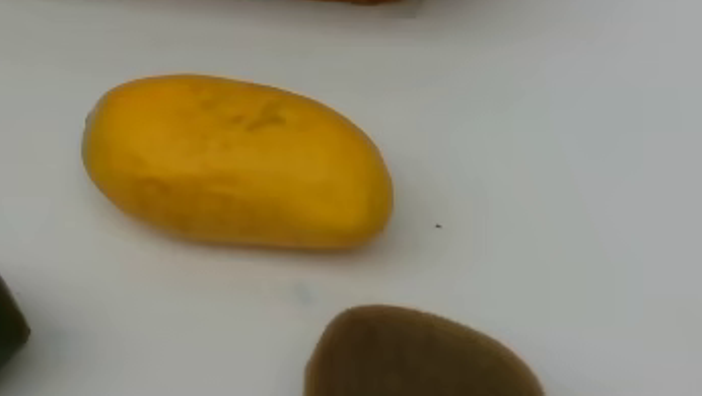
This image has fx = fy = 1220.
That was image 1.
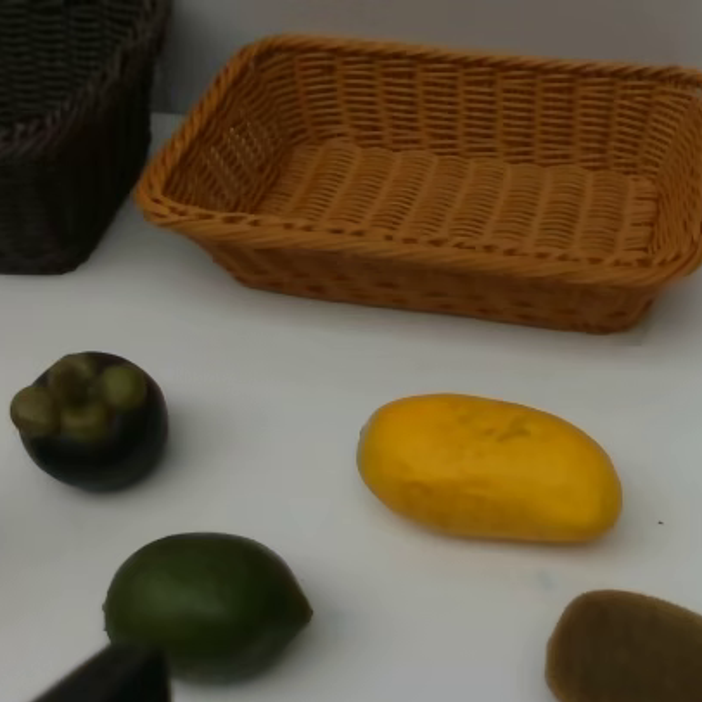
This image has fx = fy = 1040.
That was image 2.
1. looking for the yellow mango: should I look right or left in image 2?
right
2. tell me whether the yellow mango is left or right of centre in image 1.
left
